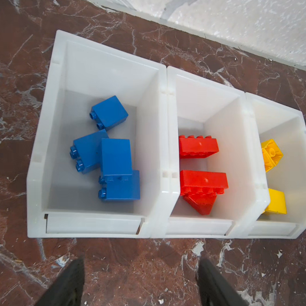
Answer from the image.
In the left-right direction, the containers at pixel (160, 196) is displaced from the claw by 0.020 meters to the right.
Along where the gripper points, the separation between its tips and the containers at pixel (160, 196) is 0.089 meters.
